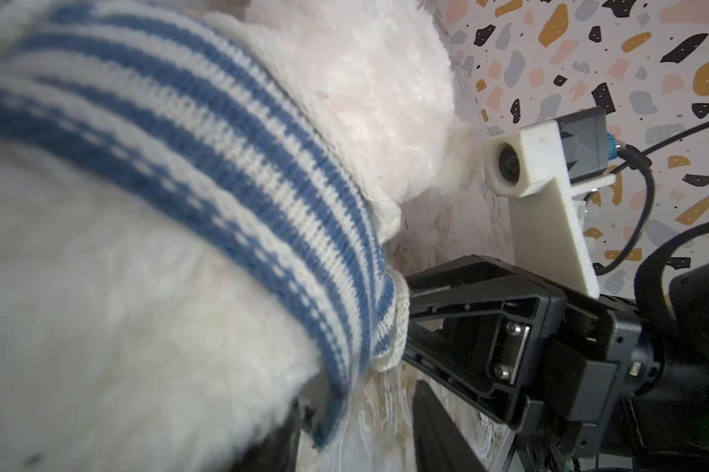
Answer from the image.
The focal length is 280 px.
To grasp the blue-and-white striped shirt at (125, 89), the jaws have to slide left.
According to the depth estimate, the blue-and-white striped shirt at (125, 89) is 5.3 centimeters from the camera.
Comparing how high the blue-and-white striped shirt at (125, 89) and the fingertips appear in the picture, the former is higher.
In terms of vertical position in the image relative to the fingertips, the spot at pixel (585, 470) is further down.
